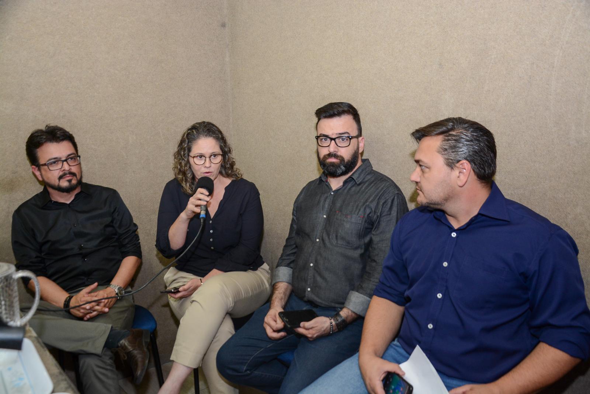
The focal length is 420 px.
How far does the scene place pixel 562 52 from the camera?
1581 mm

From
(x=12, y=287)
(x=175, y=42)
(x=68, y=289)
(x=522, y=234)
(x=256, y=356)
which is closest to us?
(x=12, y=287)

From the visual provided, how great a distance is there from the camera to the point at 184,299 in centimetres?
248

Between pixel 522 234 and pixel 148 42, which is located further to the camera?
pixel 148 42

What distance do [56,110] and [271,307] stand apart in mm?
1825

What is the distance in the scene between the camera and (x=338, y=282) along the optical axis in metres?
2.07

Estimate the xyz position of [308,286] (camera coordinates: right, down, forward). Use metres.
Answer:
(0.07, 0.46, 2.17)

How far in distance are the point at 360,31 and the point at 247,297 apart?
5.24ft

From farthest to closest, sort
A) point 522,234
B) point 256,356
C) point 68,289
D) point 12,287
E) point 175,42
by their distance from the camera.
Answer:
point 175,42 > point 68,289 > point 256,356 > point 522,234 > point 12,287

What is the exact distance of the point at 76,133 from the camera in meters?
2.73

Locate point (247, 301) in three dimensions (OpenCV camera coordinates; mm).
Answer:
(-273, 597, 2426)

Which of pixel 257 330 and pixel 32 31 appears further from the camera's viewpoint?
pixel 32 31

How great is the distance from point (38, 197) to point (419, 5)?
7.69 feet

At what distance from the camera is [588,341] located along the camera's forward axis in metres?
1.32

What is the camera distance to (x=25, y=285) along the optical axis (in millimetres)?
2463

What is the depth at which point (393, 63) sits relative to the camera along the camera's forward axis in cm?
215

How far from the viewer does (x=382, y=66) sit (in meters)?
2.20

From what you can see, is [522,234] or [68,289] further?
[68,289]

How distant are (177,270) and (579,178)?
86.2 inches

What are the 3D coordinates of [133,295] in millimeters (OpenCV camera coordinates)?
(-1140, 696, 2996)

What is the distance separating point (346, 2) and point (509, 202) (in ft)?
4.75

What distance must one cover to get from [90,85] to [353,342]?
2.26 m

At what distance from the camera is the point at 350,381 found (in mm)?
1613
